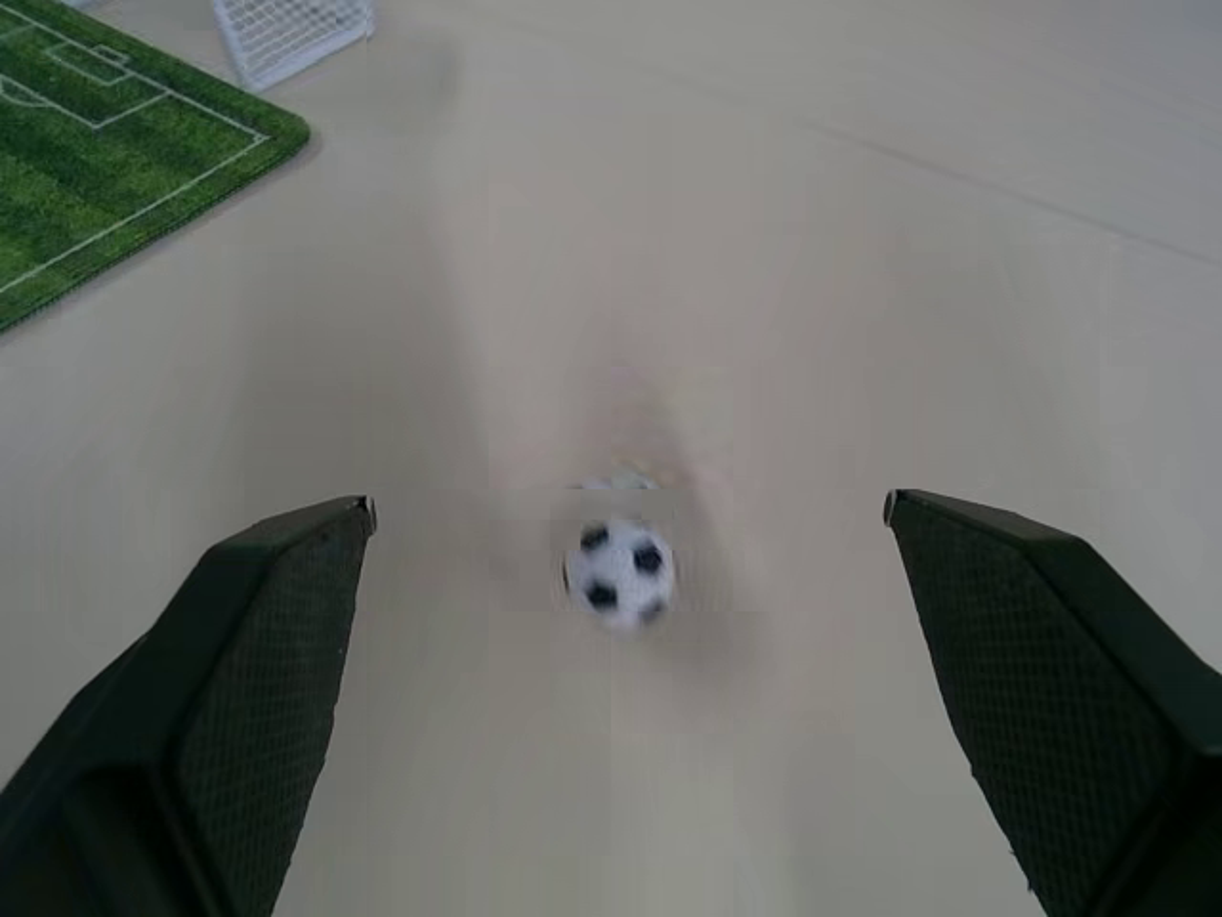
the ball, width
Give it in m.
0.025
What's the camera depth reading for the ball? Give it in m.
0.169
